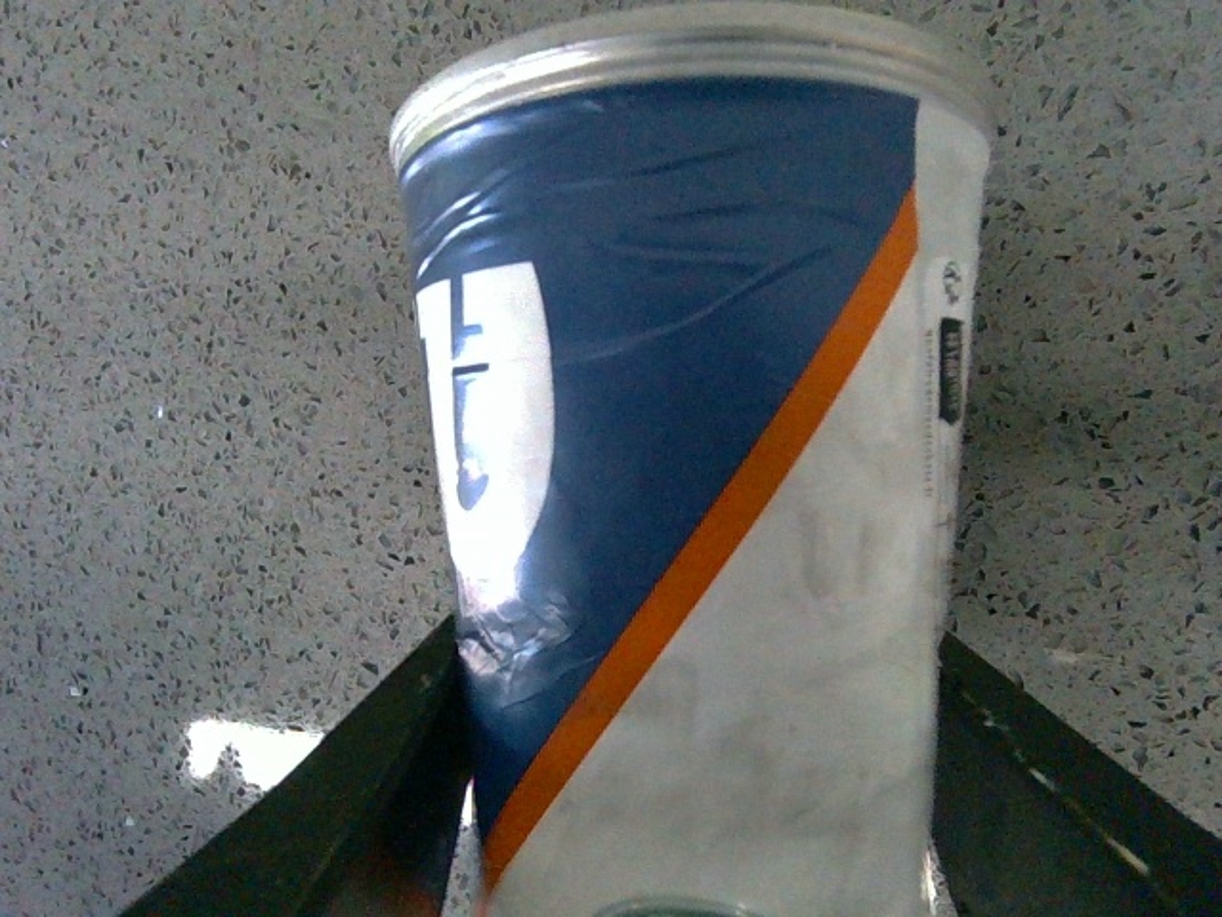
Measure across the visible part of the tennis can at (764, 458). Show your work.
Physical size ≈ 5.4 cm
Edge pixels: (436, 458), (957, 458)
Apparent size = 957 − 436 = 521 px
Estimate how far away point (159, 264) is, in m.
0.171
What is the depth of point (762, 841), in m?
0.073
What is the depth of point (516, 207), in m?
0.071
